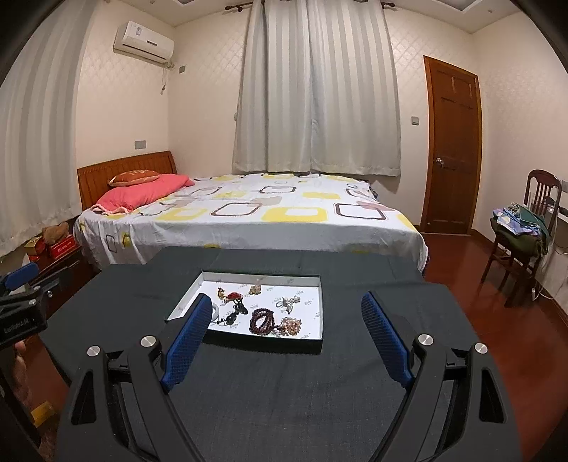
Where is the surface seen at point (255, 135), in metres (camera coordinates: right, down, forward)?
(-0.315, -1.014, 1.977)

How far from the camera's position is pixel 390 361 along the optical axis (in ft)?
0.239

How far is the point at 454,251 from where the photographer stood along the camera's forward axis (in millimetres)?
1726

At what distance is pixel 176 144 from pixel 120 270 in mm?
2086

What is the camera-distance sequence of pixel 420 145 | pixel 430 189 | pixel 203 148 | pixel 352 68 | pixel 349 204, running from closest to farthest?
1. pixel 349 204
2. pixel 352 68
3. pixel 420 145
4. pixel 430 189
5. pixel 203 148

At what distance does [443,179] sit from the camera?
6.108 ft

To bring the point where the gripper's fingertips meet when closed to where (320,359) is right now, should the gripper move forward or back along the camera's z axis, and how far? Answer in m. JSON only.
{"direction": "forward", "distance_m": 0.217}

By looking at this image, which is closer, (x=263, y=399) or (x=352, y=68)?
(x=263, y=399)

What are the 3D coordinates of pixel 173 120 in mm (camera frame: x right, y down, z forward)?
(-1344, -1389, 2042)

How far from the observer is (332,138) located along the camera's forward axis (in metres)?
1.862

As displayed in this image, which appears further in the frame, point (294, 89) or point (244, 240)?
point (294, 89)

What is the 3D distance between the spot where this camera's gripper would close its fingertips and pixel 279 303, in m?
0.386

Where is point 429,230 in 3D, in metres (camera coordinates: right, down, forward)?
(1.622, -0.087, 2.114)

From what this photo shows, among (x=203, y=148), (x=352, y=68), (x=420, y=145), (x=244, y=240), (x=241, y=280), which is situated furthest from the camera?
(x=203, y=148)

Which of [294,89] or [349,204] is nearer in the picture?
[349,204]

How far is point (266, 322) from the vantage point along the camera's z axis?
429 mm

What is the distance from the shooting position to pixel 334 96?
5.562 ft

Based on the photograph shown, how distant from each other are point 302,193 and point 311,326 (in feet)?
3.198

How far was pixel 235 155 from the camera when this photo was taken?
209.6 centimetres

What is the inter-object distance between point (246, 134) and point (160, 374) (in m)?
2.222

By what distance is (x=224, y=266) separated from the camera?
2.278 ft

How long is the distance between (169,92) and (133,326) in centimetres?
268.9

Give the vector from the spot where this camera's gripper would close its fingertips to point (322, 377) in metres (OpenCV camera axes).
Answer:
(0.058, 0.197, 0.180)

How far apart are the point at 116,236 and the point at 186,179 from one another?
3.178 feet

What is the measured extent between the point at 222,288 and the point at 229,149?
196.0cm

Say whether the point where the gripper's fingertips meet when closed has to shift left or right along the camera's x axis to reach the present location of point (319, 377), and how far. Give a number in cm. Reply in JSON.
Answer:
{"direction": "right", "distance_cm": 5.3}

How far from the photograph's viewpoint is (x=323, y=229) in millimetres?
772
